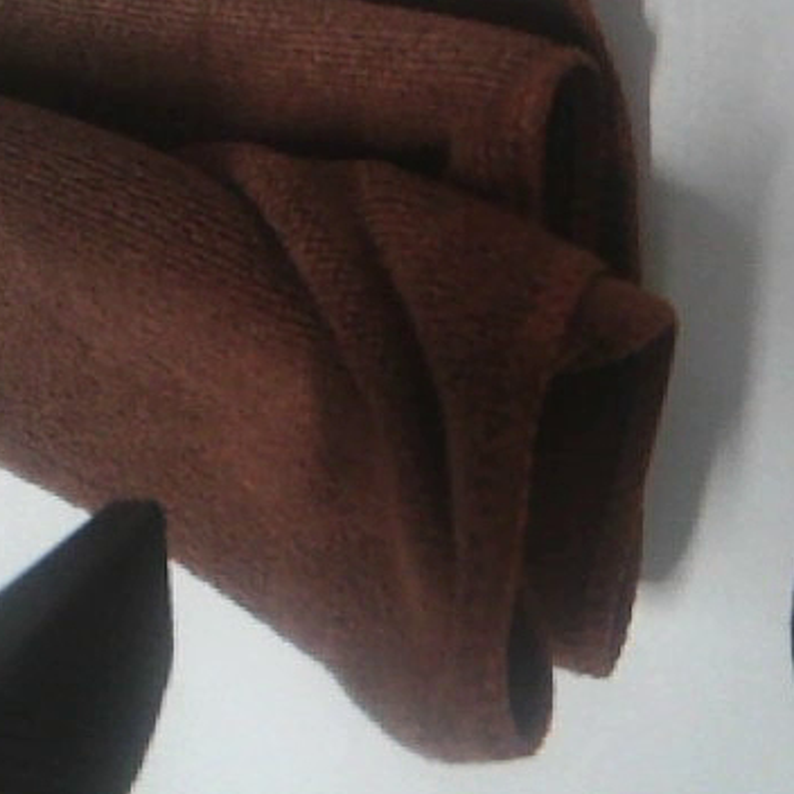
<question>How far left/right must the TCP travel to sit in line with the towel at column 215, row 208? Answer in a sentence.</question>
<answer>I need to move sideways to line up with the towel at column 215, row 208, and the move is 3.2 centimetres to the left.</answer>
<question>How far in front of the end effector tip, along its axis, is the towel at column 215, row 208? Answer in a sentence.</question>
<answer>The remaining forward travel before the fingers are even with the towel at column 215, row 208 is 3.4 centimetres.</answer>
